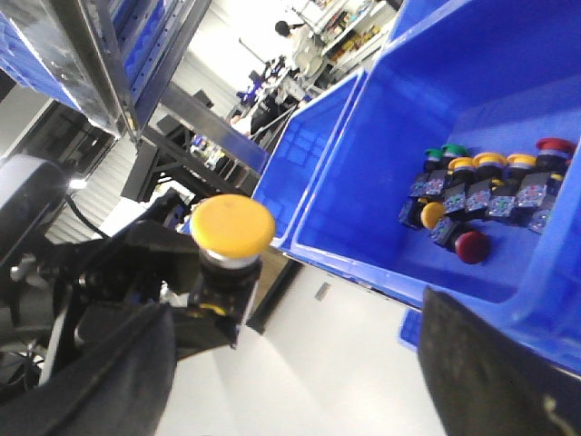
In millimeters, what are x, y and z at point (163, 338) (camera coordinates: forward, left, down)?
(107, 29, 31)

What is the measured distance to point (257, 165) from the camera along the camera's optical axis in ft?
3.69

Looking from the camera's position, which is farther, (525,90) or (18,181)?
(525,90)

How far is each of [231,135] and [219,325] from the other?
36.58 inches

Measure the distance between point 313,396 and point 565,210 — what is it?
2097 millimetres

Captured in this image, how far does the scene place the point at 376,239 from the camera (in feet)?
2.16

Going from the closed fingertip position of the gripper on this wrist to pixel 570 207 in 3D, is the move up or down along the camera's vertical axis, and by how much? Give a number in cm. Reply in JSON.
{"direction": "up", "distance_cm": 3.2}

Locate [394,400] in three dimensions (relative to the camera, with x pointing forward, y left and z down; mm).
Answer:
(1656, -392, 707)

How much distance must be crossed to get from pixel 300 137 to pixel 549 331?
0.91m

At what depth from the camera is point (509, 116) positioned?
0.59m

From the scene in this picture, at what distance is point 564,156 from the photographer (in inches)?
17.75

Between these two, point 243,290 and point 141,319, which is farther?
point 243,290

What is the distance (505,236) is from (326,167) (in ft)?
0.82

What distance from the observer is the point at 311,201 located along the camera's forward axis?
0.63m

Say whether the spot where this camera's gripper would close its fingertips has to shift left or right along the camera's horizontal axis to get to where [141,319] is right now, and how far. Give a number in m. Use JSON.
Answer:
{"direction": "left", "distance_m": 0.036}

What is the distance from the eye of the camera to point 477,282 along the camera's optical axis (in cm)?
50.2

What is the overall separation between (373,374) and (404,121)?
56.36 inches

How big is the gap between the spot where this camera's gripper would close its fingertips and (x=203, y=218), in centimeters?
9.4

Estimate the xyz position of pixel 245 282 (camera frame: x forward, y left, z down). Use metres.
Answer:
(0.213, 0.020, 0.036)

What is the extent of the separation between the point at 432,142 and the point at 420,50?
0.489 ft

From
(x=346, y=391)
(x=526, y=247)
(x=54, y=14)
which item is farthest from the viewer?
(x=346, y=391)

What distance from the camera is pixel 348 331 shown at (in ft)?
7.18

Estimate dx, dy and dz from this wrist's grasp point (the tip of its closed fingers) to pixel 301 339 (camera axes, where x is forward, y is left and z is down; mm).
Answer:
(2459, -78, 724)

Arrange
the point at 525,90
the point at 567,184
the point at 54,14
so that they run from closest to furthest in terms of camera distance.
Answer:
1. the point at 567,184
2. the point at 54,14
3. the point at 525,90

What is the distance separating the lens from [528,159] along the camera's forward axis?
1.583 ft

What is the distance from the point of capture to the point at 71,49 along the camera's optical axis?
1.450ft

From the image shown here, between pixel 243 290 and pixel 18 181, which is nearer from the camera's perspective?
pixel 243 290
